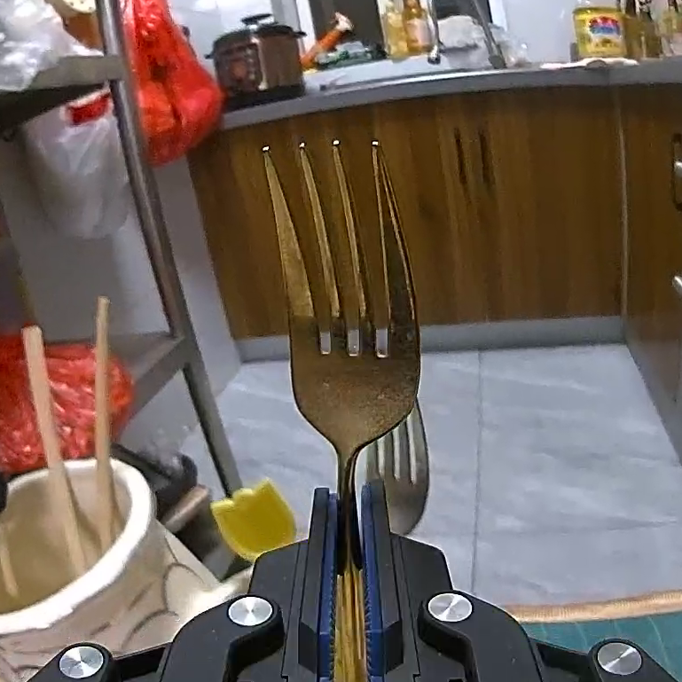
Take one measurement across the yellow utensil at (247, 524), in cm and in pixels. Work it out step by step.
True size ≈ 2.4 cm
Edge pixels: (221, 538), (288, 504)
Size in pixels = √((288 − 221)² + (538 − 504)²) = 75 px
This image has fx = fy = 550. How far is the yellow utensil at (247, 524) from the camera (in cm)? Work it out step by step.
Distance = focal length × true size / size in pixels = 550 × 2.4 / 75 = 17.6 cm
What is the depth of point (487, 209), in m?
1.377
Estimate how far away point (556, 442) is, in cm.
116.1
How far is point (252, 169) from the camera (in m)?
1.456
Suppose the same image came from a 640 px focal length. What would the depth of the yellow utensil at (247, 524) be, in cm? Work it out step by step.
Distance = focal length × true size / size in pixels = 640 × 2.4 / 75 = 20.5 cm
